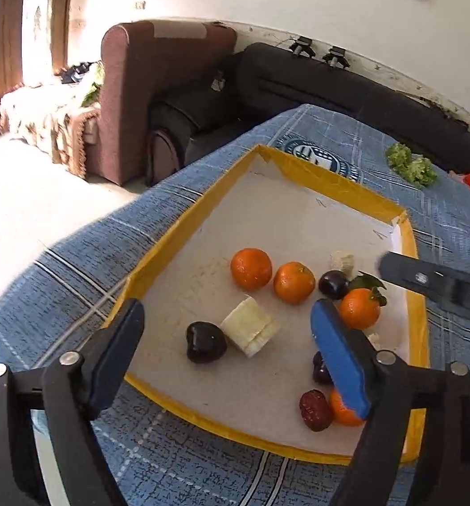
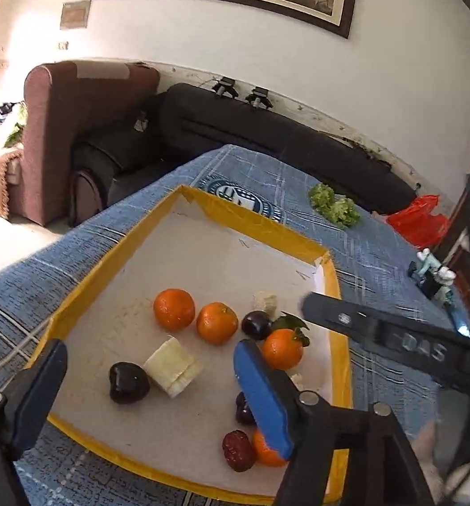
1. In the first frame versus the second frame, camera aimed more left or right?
left
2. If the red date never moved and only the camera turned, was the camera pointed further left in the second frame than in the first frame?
no
